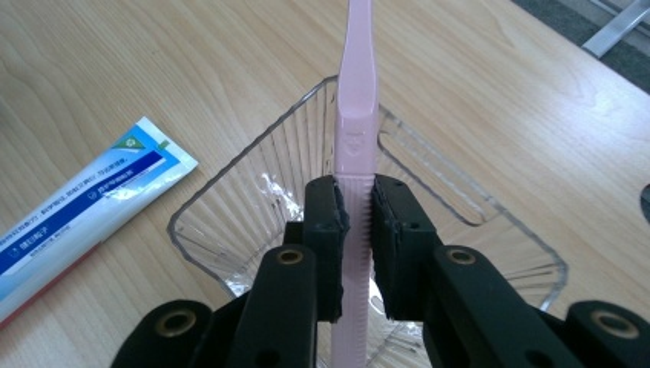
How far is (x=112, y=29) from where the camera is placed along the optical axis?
11.34 inches

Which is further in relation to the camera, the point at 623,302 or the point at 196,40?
the point at 196,40

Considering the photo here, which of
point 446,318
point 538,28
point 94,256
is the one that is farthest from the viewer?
point 538,28

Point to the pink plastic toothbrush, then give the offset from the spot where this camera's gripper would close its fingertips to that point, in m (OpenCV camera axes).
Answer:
[357,138], offset (0.000, -0.018, -0.026)

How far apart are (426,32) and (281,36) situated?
0.428 feet

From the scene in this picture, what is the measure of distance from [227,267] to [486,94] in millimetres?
242

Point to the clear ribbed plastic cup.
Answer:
(230, 207)

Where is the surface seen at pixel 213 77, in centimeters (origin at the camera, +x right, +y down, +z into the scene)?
(-9.1, -8.7, 27.3)

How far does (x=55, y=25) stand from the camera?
288 millimetres

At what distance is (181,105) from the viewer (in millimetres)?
262

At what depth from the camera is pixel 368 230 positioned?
0.310ft

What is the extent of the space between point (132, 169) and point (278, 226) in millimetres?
107

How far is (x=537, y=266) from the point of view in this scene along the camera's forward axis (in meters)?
0.12

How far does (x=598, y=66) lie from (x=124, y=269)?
0.41 metres

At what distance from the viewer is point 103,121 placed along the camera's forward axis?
0.834ft

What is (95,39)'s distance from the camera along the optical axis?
0.931 ft

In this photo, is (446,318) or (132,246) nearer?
(446,318)

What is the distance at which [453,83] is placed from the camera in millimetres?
279

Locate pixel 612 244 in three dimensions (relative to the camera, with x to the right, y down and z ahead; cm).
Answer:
(20.1, 4.3, 23.1)
